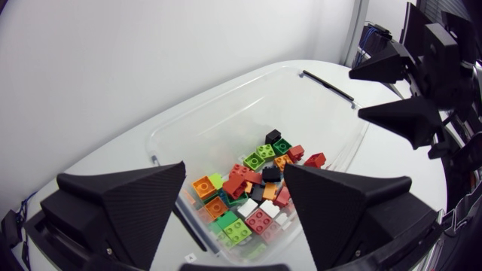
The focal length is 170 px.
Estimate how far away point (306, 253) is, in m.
0.218
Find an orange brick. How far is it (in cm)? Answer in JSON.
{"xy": [203, 187], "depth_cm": 27.9}
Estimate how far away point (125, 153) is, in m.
0.376
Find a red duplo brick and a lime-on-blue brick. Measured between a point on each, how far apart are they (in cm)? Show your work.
Red duplo brick: at (235, 185), depth ≈ 28.3 cm
Lime-on-blue brick: at (253, 162), depth ≈ 34.4 cm
Offset across the image ≈ 4.7 cm
Depth offset = 34.4 − 28.3 = 6.1 cm
Distance = √(offset across the image² + depth offset²) = √(4.7² + 6.1²) = 7.7 cm
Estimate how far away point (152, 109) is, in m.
0.471
